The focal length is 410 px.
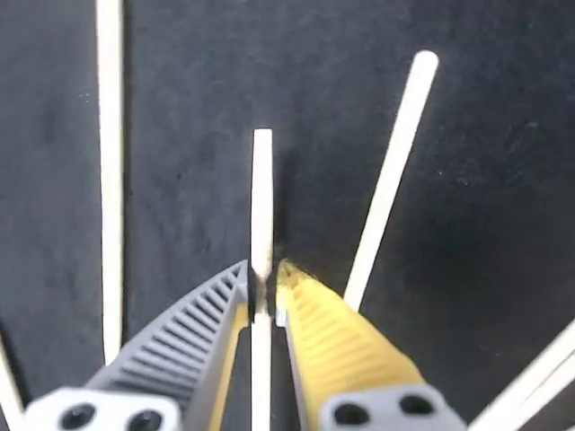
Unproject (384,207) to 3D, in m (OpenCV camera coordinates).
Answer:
(0.032, -0.001, 0.123)

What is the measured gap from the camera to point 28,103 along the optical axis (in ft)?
0.38

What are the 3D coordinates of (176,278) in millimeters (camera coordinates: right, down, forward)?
(-33, 23, 135)

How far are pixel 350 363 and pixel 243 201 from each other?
0.189 ft

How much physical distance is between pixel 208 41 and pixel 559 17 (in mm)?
91

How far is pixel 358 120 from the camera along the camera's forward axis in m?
0.12

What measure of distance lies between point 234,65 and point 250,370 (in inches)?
4.02

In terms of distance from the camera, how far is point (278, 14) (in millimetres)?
106

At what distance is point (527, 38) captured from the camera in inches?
4.15

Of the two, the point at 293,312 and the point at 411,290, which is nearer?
the point at 293,312

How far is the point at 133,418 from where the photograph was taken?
6.9cm

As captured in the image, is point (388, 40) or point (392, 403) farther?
point (388, 40)

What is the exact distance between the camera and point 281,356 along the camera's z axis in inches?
5.54

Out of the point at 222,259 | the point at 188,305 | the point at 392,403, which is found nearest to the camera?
the point at 392,403

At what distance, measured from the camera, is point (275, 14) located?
0.11 m

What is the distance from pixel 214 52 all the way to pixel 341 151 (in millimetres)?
44

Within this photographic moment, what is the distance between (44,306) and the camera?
140 millimetres
